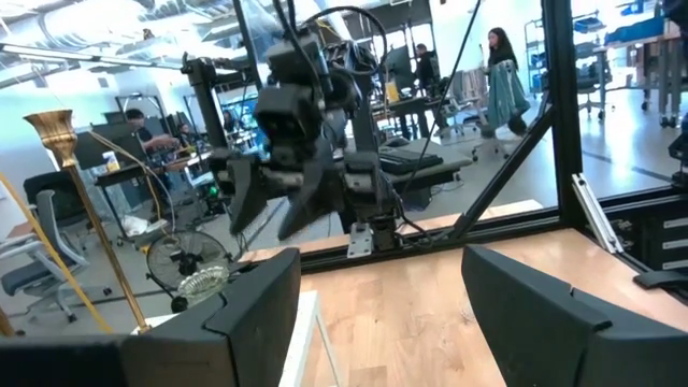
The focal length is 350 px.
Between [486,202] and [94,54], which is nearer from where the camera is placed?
[486,202]

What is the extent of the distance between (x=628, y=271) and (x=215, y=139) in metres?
1.038

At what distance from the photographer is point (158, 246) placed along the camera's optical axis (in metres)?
2.446

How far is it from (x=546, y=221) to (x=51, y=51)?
17.664 feet

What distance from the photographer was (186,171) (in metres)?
4.614

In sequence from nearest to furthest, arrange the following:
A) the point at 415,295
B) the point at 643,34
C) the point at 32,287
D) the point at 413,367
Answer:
the point at 413,367, the point at 415,295, the point at 32,287, the point at 643,34

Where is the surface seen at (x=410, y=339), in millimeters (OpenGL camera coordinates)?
(87, -196, -478)

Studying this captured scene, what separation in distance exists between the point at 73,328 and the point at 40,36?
3.355 metres

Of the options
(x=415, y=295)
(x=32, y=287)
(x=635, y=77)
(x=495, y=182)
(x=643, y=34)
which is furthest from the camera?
(x=635, y=77)

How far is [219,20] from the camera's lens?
15.790ft

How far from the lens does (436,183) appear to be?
1071 mm

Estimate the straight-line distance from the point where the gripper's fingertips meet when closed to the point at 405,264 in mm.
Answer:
586

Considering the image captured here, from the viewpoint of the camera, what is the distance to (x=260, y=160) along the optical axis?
366 millimetres

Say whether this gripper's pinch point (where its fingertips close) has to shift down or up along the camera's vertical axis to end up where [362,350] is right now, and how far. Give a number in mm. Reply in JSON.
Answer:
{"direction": "down", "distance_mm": 193}

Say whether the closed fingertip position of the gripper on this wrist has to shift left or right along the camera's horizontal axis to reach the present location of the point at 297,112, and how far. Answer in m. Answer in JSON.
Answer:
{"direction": "left", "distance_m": 0.055}

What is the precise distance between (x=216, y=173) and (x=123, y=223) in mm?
4616

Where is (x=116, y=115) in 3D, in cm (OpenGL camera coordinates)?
(-315.7, 111.7, -473.0)

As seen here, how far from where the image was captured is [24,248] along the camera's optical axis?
2664 millimetres

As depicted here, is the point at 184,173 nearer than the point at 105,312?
No

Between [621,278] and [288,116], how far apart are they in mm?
518

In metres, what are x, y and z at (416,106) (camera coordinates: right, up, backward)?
(0.691, 0.891, -3.442)

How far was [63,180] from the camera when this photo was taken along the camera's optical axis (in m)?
3.985

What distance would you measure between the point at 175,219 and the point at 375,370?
4321mm

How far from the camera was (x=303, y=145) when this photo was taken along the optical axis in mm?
345

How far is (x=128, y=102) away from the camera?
4734 mm

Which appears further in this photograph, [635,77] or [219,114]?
[635,77]

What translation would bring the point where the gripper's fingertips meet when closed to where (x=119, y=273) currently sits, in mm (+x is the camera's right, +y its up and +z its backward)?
(-225, -53, -217)
